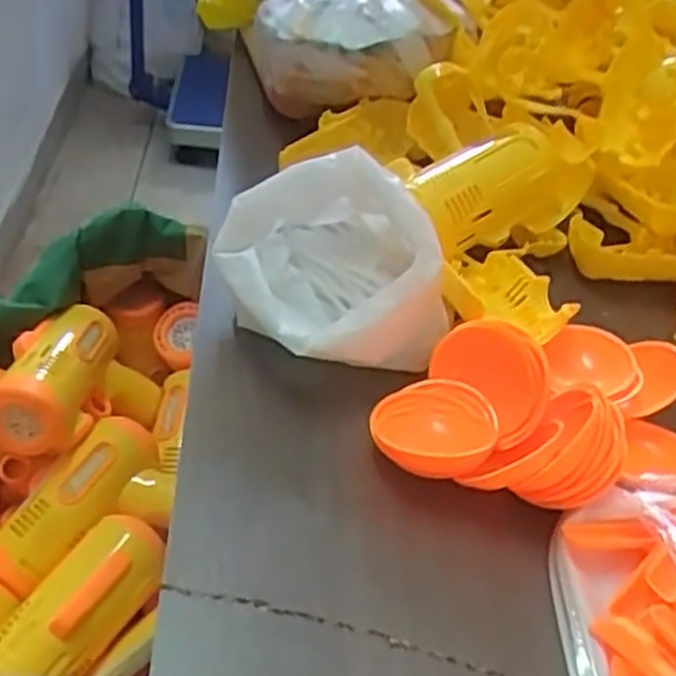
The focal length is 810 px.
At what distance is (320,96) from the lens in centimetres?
58.5

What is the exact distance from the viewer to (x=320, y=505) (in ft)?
1.205

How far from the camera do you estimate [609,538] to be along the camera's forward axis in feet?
1.201

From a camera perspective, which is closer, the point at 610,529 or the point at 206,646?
the point at 206,646

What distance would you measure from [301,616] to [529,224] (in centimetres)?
30.7

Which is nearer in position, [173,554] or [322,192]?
[173,554]

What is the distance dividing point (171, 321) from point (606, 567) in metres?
0.442

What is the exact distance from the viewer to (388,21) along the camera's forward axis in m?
0.584

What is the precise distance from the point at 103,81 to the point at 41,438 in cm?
181.5

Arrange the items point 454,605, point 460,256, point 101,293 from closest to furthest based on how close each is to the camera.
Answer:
point 454,605, point 460,256, point 101,293

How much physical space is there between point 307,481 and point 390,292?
0.333ft

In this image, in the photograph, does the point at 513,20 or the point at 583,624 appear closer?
the point at 583,624

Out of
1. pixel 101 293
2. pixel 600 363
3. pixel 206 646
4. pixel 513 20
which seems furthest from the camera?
pixel 101 293

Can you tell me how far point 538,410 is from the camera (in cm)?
38.3

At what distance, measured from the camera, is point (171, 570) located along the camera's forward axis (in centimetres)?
32.9

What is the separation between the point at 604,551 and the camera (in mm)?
363

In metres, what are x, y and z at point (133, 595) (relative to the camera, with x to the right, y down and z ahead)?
(-0.131, 0.164, 0.514)

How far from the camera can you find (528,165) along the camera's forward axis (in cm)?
51.5

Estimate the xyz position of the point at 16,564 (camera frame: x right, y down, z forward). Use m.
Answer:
(-0.217, 0.153, 0.539)

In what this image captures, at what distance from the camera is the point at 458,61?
1.862 feet

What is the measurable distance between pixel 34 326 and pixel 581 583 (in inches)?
17.14

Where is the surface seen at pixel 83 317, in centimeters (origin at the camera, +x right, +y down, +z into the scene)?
(-20.1, -1.6, 62.7)

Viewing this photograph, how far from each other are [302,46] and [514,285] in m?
0.243
